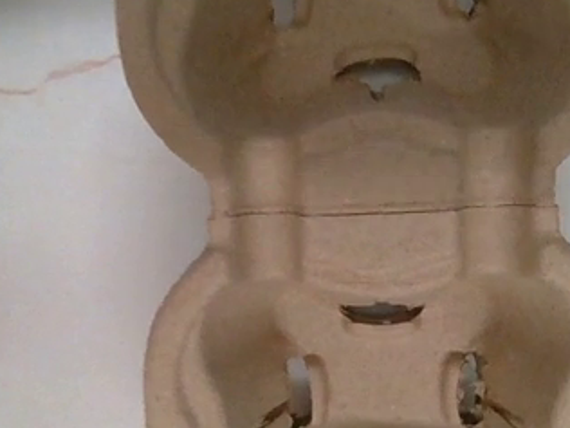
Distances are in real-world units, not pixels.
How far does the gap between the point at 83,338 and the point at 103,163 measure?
0.177 feet

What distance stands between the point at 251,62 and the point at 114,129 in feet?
0.18

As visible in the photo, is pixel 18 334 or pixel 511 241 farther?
pixel 18 334

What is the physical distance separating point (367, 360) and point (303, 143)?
0.07 m

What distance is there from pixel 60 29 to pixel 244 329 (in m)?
0.10

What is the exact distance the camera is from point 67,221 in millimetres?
215

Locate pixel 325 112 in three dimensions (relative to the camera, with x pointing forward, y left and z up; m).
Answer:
(0.159, -0.009, 0.022)

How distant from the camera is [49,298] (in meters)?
0.22

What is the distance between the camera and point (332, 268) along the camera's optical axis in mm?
154

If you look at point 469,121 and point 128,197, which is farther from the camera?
point 128,197

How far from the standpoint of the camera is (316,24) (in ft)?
0.62

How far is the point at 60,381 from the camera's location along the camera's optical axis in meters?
0.22

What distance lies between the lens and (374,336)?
0.640 feet

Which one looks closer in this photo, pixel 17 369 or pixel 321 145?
pixel 321 145

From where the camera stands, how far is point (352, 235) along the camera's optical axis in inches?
5.96

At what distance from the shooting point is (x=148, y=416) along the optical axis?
0.526 ft

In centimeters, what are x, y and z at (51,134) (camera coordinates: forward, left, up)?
(21.4, 6.9, 2.3)

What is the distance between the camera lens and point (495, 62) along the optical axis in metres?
0.18

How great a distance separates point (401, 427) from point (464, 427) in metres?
0.02

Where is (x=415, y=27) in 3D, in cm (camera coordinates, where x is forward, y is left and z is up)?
(18.7, -3.4, 4.7)

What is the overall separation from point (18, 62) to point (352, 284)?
0.412 feet
